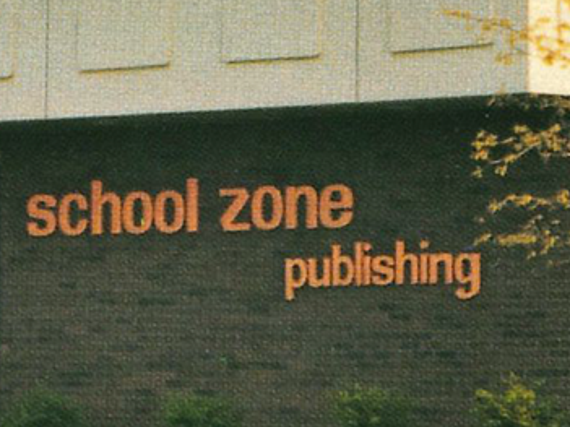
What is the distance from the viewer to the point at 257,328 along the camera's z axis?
3121 centimetres

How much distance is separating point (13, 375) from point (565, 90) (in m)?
8.39

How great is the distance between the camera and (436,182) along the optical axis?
3025 cm

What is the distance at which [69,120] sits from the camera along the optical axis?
3175cm

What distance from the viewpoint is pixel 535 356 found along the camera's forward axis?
29540mm

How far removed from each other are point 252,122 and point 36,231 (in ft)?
10.8

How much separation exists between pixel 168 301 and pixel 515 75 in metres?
5.79

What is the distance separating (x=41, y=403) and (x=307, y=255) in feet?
12.4

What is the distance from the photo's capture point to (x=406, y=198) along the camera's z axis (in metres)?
30.4

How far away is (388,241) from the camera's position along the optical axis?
100 feet

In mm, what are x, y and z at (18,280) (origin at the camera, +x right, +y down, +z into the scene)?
(-3370, 842, 32794)

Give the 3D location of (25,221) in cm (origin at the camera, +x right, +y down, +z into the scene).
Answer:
(-329, 10, 3285)

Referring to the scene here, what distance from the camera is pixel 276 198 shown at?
31.2 meters

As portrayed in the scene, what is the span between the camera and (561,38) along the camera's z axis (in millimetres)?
28369

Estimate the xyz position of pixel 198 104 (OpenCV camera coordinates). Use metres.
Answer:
(-1.02, -1.29, 30.75)

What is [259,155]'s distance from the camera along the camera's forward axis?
31.4m

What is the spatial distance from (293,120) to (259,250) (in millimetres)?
1620

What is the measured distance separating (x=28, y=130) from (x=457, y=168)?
5.90 metres
